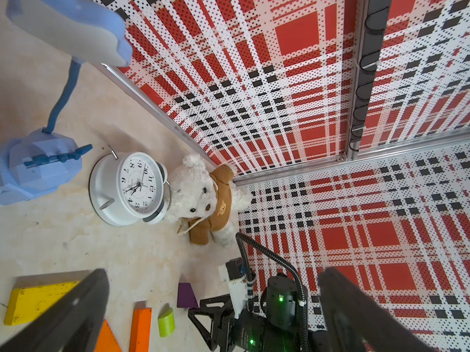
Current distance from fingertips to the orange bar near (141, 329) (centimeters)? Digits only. 33.3
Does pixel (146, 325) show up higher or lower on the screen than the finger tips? lower
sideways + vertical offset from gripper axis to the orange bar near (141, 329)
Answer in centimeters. left by 11.1 and down by 28.8
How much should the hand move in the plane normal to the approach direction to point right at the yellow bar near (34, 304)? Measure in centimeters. left by 18.5 and down by 14.2
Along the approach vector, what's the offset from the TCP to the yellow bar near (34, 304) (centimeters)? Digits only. 7.5
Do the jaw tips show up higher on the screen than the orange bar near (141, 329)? yes
